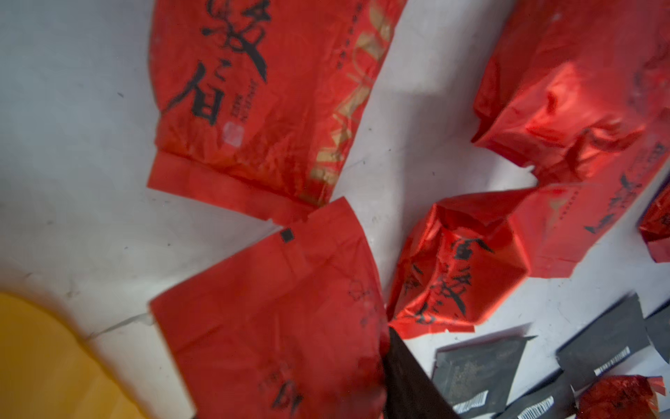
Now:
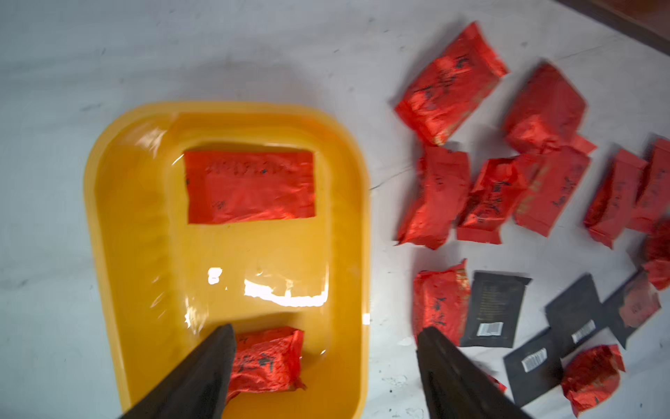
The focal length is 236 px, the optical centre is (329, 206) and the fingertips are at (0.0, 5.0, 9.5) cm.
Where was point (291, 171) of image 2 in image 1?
out of view
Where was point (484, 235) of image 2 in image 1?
[437, 328]
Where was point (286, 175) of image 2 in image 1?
out of view
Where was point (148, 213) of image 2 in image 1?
out of view
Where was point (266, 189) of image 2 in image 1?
out of view
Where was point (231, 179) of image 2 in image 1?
out of view
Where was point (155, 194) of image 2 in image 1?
out of view
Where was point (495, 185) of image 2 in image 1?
[459, 246]
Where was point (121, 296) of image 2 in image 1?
out of view
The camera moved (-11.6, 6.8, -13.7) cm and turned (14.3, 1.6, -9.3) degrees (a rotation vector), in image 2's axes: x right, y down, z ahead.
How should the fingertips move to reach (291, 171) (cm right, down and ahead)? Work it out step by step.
Match in image 1: out of view, so can't triangulate
Depth by eye ~ 20.2 cm
Right of the camera ~ -3.2 cm
Down from the camera ~ -2.8 cm
Offset = (right, down, depth) - fingertips = (-3.2, -2.8, 20.2) - (0.0, 5.0, 9.5) = (-3.2, -7.8, 10.7) cm
Between the fingers? no
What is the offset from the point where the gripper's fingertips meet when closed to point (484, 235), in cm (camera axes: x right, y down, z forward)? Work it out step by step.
Match in image 1: (437, 328)
Lens distortion: small
With the camera's turn undone = (437, 328) rotated by (-14.3, -1.6, 9.3) degrees = (419, 433)
Disparity in y = 433 - 235 = 198 px
Pixels from centre = 433 - 206 = 227 px
Depth = (focal length * move down - pixels from centre * move ahead) / disparity = (236 * 6.8 - 227 * (-13.7)) / 198 = (1604.8 - (-3109.9)) / 198 = 4714.7 / 198 = 23.8 cm
Right of the camera ~ 15.8 cm
Down from the camera ~ 2.7 cm
Offset = (right, down, depth) - fingertips = (15.8, 2.7, 23.8) - (0.0, 5.0, 9.5) = (15.8, -2.3, 14.3) cm
Between the fingers? no
